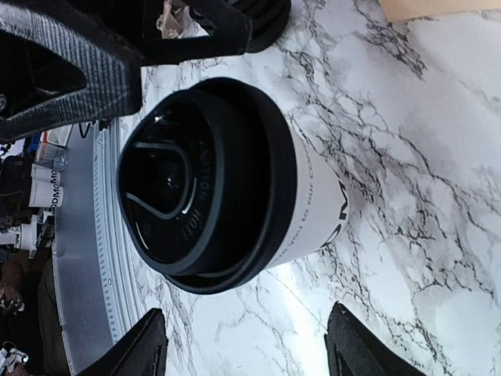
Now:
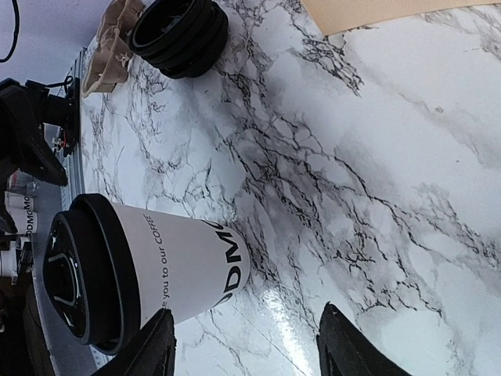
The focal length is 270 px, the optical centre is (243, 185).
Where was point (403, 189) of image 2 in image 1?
[463, 170]
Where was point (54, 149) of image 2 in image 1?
[88, 123]
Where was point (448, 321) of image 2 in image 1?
[499, 304]
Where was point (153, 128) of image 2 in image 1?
hidden
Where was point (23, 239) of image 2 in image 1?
[45, 213]
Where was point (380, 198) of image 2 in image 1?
[442, 177]
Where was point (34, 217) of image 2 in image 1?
[61, 191]
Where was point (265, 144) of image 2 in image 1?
[329, 119]
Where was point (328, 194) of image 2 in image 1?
[392, 171]
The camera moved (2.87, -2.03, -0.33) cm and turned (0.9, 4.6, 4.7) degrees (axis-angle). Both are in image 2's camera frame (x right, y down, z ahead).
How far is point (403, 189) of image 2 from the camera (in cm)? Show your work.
Same point in image 1: (463, 170)
Lens distortion: too large to triangulate
Depth by eye ≈ 14.2 cm
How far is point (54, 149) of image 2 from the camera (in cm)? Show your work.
Same point in image 1: (88, 123)
Lens distortion: too large to triangulate
Depth by eye ≈ 53.6 cm
